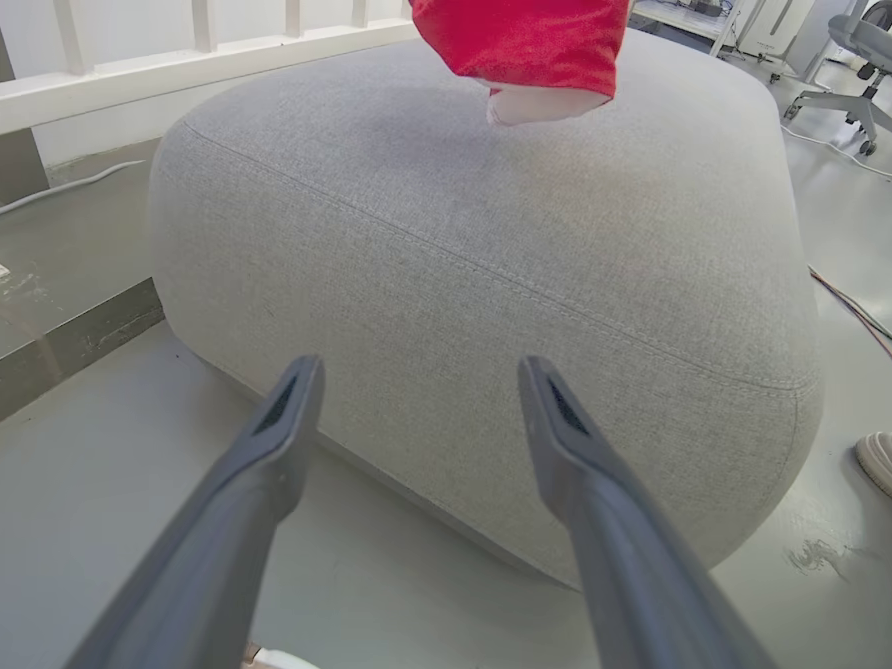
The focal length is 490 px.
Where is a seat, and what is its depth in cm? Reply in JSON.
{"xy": [485, 249], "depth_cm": 31.3}
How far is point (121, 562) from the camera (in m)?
0.427
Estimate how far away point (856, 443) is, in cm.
72.5
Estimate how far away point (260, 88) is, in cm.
40.7
